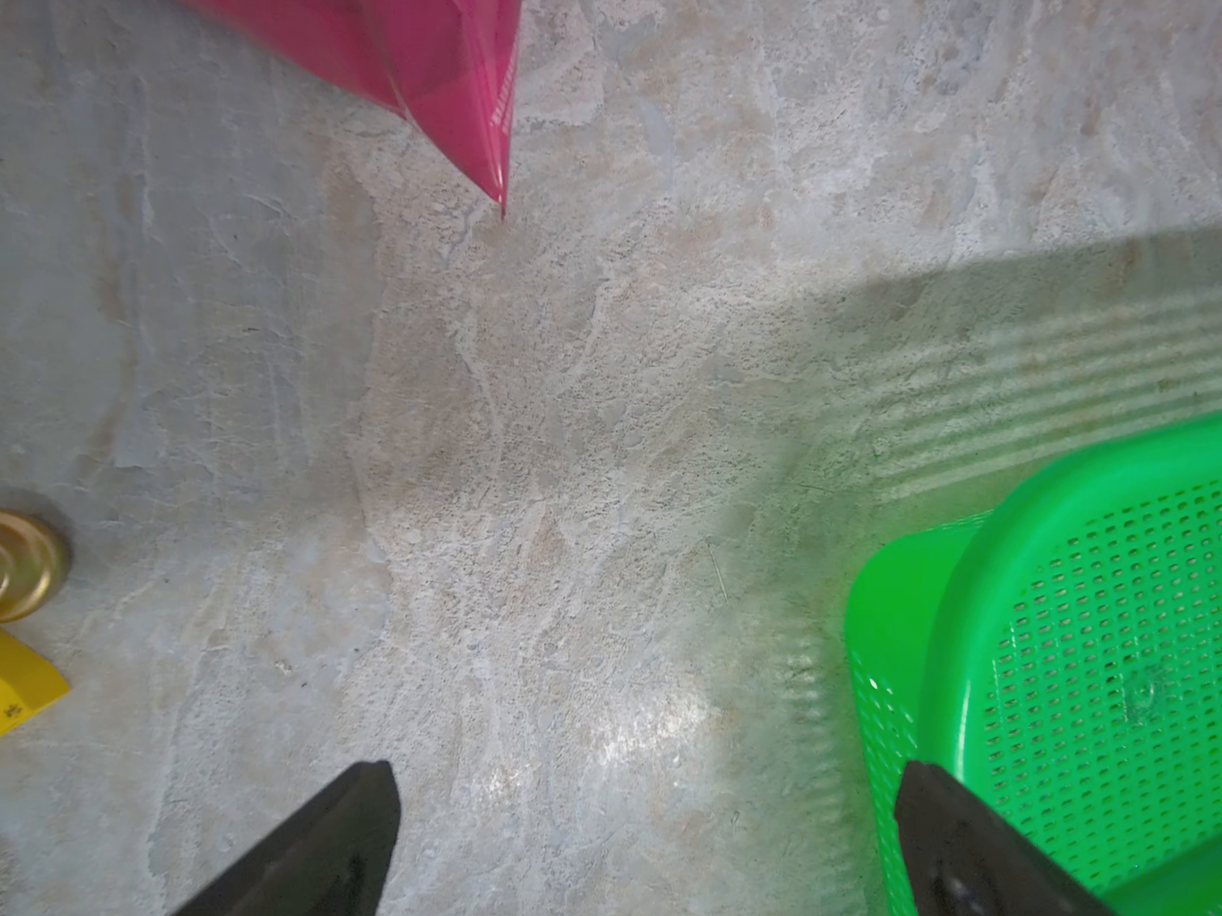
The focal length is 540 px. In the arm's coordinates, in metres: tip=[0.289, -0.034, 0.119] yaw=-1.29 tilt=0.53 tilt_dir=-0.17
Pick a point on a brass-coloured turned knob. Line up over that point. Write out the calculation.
Brass-coloured turned knob: pixel (14, 574)
Spot straight below the gripper: (579, 617)
Gap right in the image ≈ -0.156 m
Gap up in the image ≈ 0.025 m
Image right, in the arm's axes = (cos(yaw), sin(yaw)) = (cos(-1.29), sin(-1.29)) = (0.277, -0.961)
Image up, in the arm's axes = (-sin(yaw), cos(yaw)) = (0.961, 0.277)
Move = gap right · image right + gap up · image up = -0.156 · (0.277, -0.961) + 0.025 · (0.961, 0.277) = (-0.019, 0.157) m
Target = tip + move = (0.289, -0.034) + (-0.019, 0.157) = (0.270, 0.123) m
Length of the move = √((-0.019)² + 0.157²) = 0.158 m
Lined up to begin with (within 0.02 m)? 0.158 ≥ 0.02, so no
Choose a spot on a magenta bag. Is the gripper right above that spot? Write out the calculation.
Magenta bag: pixel (408, 34)
Spot straight below the gripper: (579, 617)
Gap right in the image ≈ -0.043 m
Gap up in the image ≈ 0.135 m
Image right, in the arm's axes = (cos(yaw), sin(yaw)) = (cos(-1.29), sin(-1.29)) = (0.277, -0.961)
Image up, in the arm's axes = (-sin(yaw), cos(yaw)) = (0.961, 0.277)
Move = gap right · image right + gap up · image up = -0.043 · (0.277, -0.961) + 0.135 · (0.961, 0.277) = (0.118, 0.079) m
Target = tip + move = (0.289, -0.034) + (0.118, 0.079) = (0.407, 0.045) m
Length of the move = √(0.118² + 0.079²) = 0.142 m
Lined up (within 0.02 m)? 0.142 ≥ 0.02, so no
